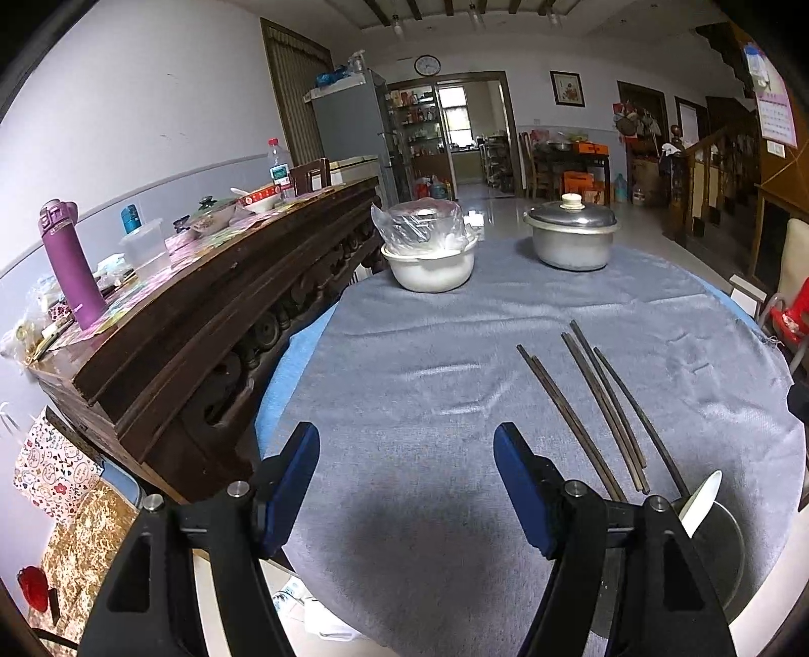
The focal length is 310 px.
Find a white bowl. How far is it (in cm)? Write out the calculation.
Pixel: (419, 274)
Edges: (391, 270), (473, 263)
Span in the image = √((473 − 391)² + (270 − 263)²) = 82 px
True span ≈ 14.8 cm
Distance = focal length × true span ÷ span in the image = 310 × 14.8 ÷ 82 = 56.0 cm
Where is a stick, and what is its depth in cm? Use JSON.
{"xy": [644, 420], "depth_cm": 24.6}
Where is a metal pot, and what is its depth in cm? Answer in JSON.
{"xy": [574, 231], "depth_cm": 46.9}
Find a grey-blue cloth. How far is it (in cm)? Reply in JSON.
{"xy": [408, 539], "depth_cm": 21.8}
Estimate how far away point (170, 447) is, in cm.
24.8
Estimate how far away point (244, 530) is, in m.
0.06
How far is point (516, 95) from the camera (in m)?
3.08
